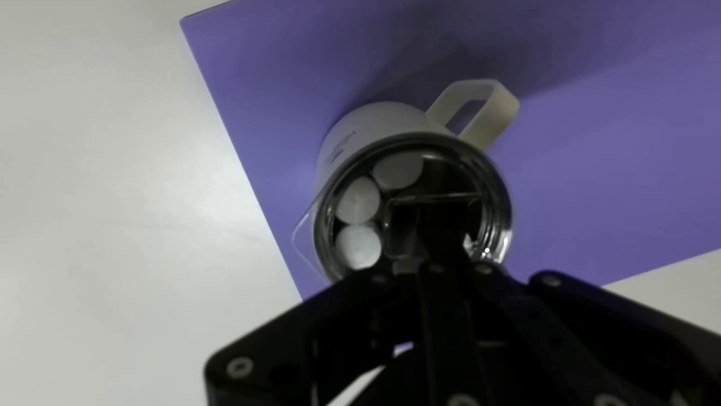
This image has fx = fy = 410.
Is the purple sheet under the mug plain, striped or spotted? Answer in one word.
Plain
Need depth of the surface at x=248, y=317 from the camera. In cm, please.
The camera is 30 cm from the surface at x=248, y=317.
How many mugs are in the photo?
There is one mug.
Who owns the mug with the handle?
The photo can't tell me who owns the mug.
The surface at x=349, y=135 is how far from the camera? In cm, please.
I'd estimate 19 cm.
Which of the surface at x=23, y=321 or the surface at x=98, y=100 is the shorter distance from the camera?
The surface at x=98, y=100, I think.
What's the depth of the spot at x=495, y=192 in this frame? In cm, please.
Looks like 17 cm.
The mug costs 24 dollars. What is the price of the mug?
The mug costs 24 dollars.
